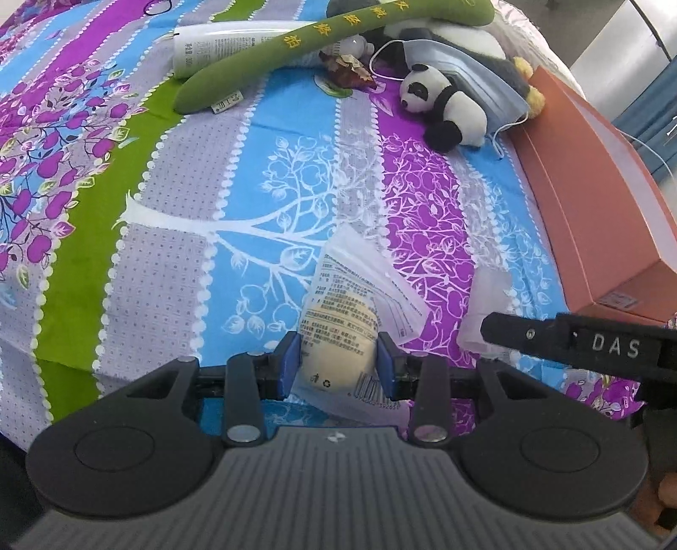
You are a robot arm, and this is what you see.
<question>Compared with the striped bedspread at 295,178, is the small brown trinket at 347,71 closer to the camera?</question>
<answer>nope</answer>
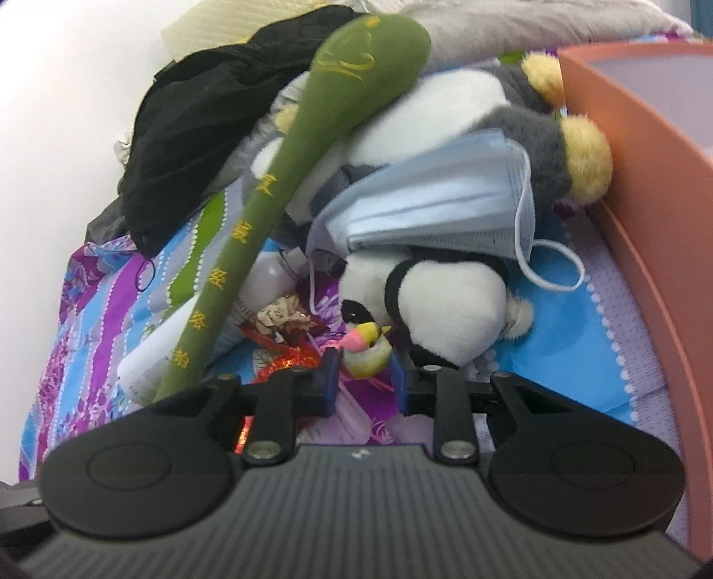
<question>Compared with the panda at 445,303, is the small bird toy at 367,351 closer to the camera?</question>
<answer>yep</answer>
